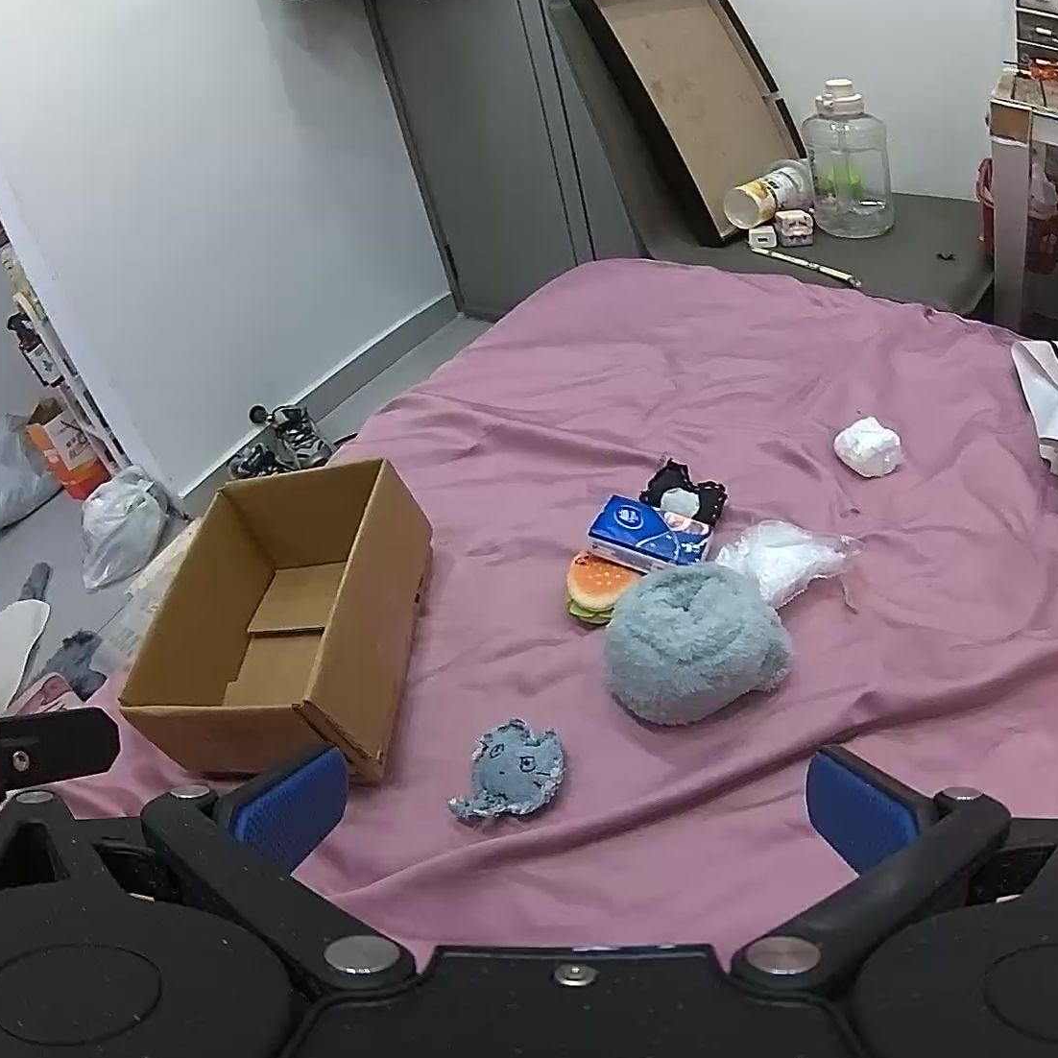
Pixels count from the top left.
Look at the cardboard box at [285, 621]. Is the fluffy blue-grey ball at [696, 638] farther from the camera than that, or closer?
Closer

To get the cardboard box at [285, 621] over to the fluffy blue-grey ball, would it have to go right or left in the image?
Right

Is the fluffy blue-grey ball more than 20 centimeters in width? (yes/no)
No

